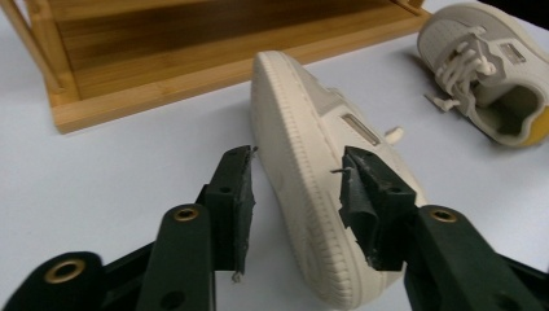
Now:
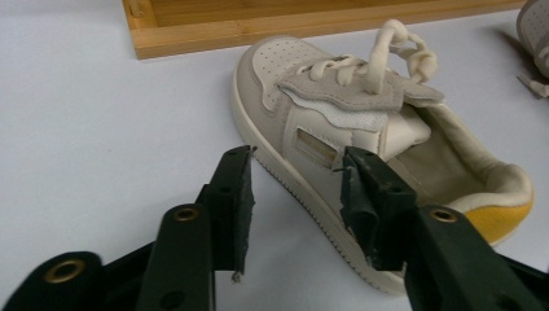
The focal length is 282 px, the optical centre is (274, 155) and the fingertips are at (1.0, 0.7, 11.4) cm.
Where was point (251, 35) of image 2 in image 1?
[172, 94]
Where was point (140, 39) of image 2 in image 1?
[61, 115]
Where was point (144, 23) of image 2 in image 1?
[66, 98]
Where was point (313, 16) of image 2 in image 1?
[232, 66]
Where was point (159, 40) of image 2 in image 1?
[80, 114]
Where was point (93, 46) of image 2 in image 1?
[15, 127]
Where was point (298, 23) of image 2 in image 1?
[217, 76]
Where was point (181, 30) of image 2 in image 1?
[103, 100]
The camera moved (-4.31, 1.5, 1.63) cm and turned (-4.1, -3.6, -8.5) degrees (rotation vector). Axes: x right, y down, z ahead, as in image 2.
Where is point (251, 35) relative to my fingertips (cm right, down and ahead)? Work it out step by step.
In image 1: (172, 94)
Lens distortion: small
Corrected for the turn = (172, 94) rotated by (4.1, 3.6, 8.5) degrees = (201, 61)
Shift in x = 201 - 251 = -50 px
Pixels from centre = 201 - 274 = -73 px
Depth = (focal length * move right - pixels from centre * move ahead) / shift = (282 * (-4.31) - (-73) * 1.63) / (-50) = (-1215.42 - (-118.99)) / (-50) = -1096.43 / (-50) = 21.9 cm
Right of the camera = (x - centre x) * depth / focal length = (251 - 274) * 21.9 / 282 = -1.8 cm
Down from the camera = (y - centre y) * depth / focal length = (35 - 155) * 21.9 / 282 = -9.3 cm
From the fingertips = (right, down, depth) - fingertips = (-1.8, -9.3, 21.9) - (1.0, 0.7, 11.4) = (-2.8, -10.0, 10.5) cm
Is that point where the fingertips would close? no
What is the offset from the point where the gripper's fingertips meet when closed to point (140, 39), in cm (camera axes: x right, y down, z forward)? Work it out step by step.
In image 1: (61, 115)
Lens distortion: small
Corrected for the turn = (61, 115) rotated by (4.1, 3.6, 8.5) degrees = (94, 67)
Shift in x = 94 - 140 = -46 px
Pixels from centre = 94 - 274 = -180 px
Depth = (focal length * move right - pixels from centre * move ahead) / shift = (282 * (-4.31) - (-180) * 1.63) / (-46) = (-1215.42 - (-293.4)) / (-46) = -922.02 / (-46) = 20.0 cm
Right of the camera = (x - centre x) * depth / focal length = (140 - 274) * 20.0 / 282 = -9.5 cm
Down from the camera = (y - centre y) * depth / focal length = (39 - 155) * 20.0 / 282 = -8.2 cm
From the fingertips = (right, down, depth) - fingertips = (-9.5, -8.2, 20.0) - (1.0, 0.7, 11.4) = (-10.5, -8.9, 8.6) cm
Is that point where the fingertips would close? no
